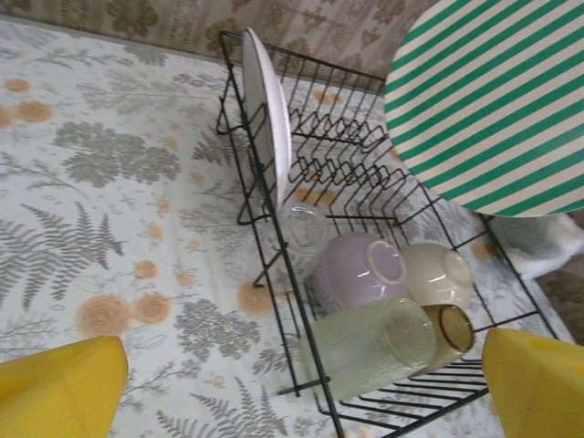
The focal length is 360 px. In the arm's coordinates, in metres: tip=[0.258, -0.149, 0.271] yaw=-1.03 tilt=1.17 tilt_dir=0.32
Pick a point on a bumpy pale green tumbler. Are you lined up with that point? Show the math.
Bumpy pale green tumbler: at (374, 347)
Where the gripper would land, going straight down: below the picture
Gap right in the picture ≈ 0.134 m
Gap up in the picture ≈ 0.060 m
Picture right, in the arm's axes = (cos(yaw), sin(yaw)) = (cos(-1.03), sin(-1.03)) = (0.515, -0.857)
Picture up, in the arm's axes = (-sin(yaw), cos(yaw)) = (0.857, 0.515)
Move = gap right · picture right + gap up · picture up = 0.134 · (0.515, -0.857) + 0.060 · (0.857, 0.515) = (0.120, -0.084) m
New position = tip + move = (0.258, -0.149) + (0.120, -0.084) = (0.378, -0.233) m
Distance to move = √(0.120² + (-0.084)²) = 0.146 m
Lined up (within 0.02 m)? 0.146 ≥ 0.02, so no
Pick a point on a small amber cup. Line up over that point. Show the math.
Small amber cup: at (449, 328)
Where the gripper would land, going straight down: below the picture
Gap right in the picture ≈ 0.252 m
Gap up in the picture ≈ 0.103 m
Picture right, in the arm's axes = (cos(yaw), sin(yaw)) = (cos(-1.03), sin(-1.03)) = (0.515, -0.857)
Picture up, in the arm's axes = (-sin(yaw), cos(yaw)) = (0.857, 0.515)
Move = gap right · picture right + gap up · picture up = 0.252 · (0.515, -0.857) + 0.103 · (0.857, 0.515) = (0.218, -0.163) m
New position = tip + move = (0.258, -0.149) + (0.218, -0.163) = (0.476, -0.312) m
Distance to move = √(0.218² + (-0.163)²) = 0.272 m
Lined up to begin with (within 0.02 m)? 0.272 ≥ 0.02, so no
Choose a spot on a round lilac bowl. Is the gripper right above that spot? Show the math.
Round lilac bowl: at (356, 269)
Where the gripper would land, going straight down: below the picture
Gap right in the picture ≈ 0.155 m
Gap up in the picture ≈ 0.154 m
Picture right, in the arm's axes = (cos(yaw), sin(yaw)) = (cos(-1.03), sin(-1.03)) = (0.515, -0.857)
Picture up, in the arm's axes = (-sin(yaw), cos(yaw)) = (0.857, 0.515)
Move = gap right · picture right + gap up · picture up = 0.155 · (0.515, -0.857) + 0.154 · (0.857, 0.515) = (0.212, -0.054) m
New position = tip + move = (0.258, -0.149) + (0.212, -0.054) = (0.470, -0.203) m
Distance to move = √(0.212² + (-0.054)²) = 0.219 m
Lined up (within 0.02 m)? 0.219 ≥ 0.02, so no
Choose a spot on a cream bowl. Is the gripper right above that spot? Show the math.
Cream bowl: at (438, 274)
Where the gripper would land, going straight down: below the picture
Gap right in the picture ≈ 0.280 m
Gap up in the picture ≈ 0.181 m
Picture right, in the arm's axes = (cos(yaw), sin(yaw)) = (cos(-1.03), sin(-1.03)) = (0.515, -0.857)
Picture up, in the arm's axes = (-sin(yaw), cos(yaw)) = (0.857, 0.515)
Move = gap right · picture right + gap up · picture up = 0.280 · (0.515, -0.857) + 0.181 · (0.857, 0.515) = (0.299, -0.147) m
New position = tip + move = (0.258, -0.149) + (0.299, -0.147) = (0.557, -0.296) m
Distance to move = √(0.299² + (-0.147)²) = 0.333 m
Lined up (within 0.02 m)? 0.333 ≥ 0.02, so no
